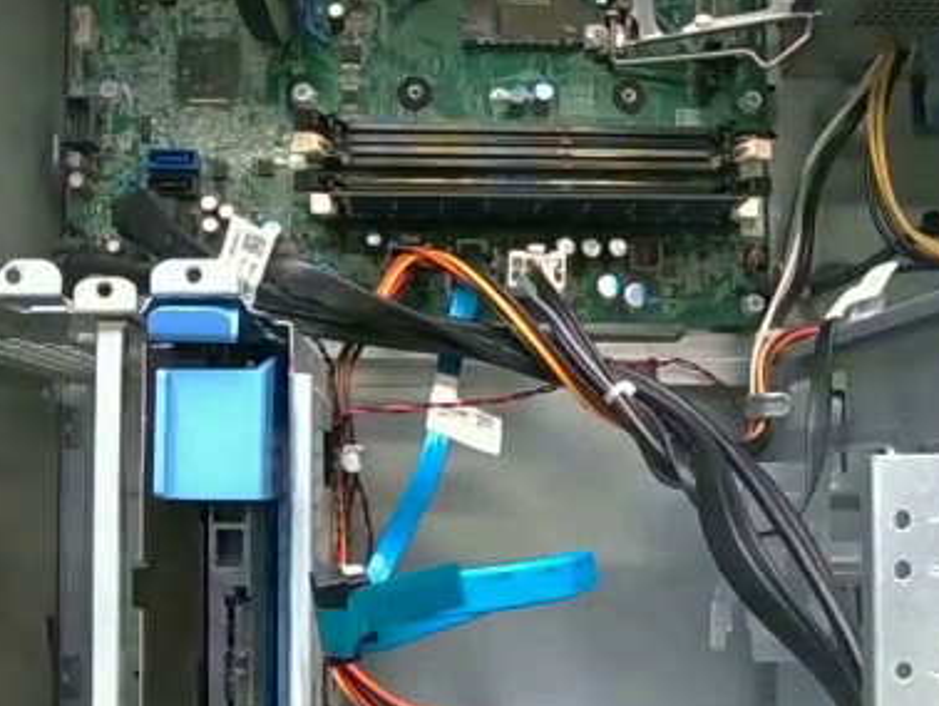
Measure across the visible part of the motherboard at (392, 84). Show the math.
True span ≈ 24.2 cm
Opposite edges: (70, 84), (768, 84)
Apparent span = 768 − 70 = 698 px
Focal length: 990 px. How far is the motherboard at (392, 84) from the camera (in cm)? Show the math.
Distance = focal length × true span ÷ apparent span = 990 × 24.2 ÷ 698 = 34.3 cm
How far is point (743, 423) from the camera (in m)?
0.35
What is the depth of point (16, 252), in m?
0.29
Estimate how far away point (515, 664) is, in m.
0.36
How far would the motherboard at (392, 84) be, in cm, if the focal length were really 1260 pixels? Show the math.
Distance = focal length × true span ÷ apparent span = 1260 × 24.2 ÷ 698 = 43.7 cm
